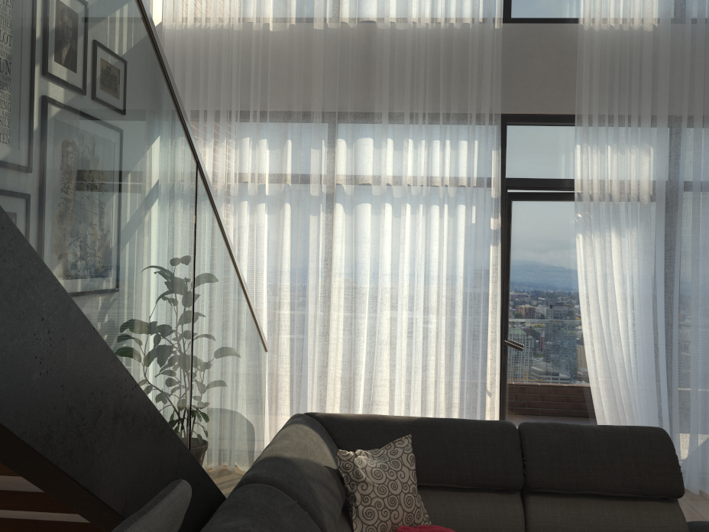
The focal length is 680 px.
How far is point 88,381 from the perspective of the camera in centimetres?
132

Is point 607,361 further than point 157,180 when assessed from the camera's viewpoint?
Yes

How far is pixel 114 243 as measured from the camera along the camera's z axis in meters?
1.52

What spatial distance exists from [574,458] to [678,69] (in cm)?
277

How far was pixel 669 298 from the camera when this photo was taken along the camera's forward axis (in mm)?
4343

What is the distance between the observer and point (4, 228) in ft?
3.41

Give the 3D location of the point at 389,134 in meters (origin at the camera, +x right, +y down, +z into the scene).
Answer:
(0.24, -0.90, 4.63)

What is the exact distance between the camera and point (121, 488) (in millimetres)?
1491

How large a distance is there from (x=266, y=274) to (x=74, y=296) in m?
3.22

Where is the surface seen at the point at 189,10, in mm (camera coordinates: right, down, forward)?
(-1114, -1731, 4595)

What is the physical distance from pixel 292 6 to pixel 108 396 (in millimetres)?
3811

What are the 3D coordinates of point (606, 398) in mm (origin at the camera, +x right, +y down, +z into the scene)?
(1562, 822, 4182)

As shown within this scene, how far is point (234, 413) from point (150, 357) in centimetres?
91

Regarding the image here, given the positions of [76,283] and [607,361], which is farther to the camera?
[607,361]

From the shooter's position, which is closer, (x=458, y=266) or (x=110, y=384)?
(x=110, y=384)

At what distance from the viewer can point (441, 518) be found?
277cm

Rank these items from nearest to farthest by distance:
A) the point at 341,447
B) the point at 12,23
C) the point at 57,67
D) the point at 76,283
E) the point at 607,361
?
the point at 12,23
the point at 57,67
the point at 76,283
the point at 341,447
the point at 607,361

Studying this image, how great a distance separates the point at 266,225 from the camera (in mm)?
4556

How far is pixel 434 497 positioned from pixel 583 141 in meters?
2.60

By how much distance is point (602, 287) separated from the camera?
429 centimetres

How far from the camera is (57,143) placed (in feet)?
4.16

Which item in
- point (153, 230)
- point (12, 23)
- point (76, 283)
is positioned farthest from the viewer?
point (153, 230)

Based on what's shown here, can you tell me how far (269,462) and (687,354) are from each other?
320 cm
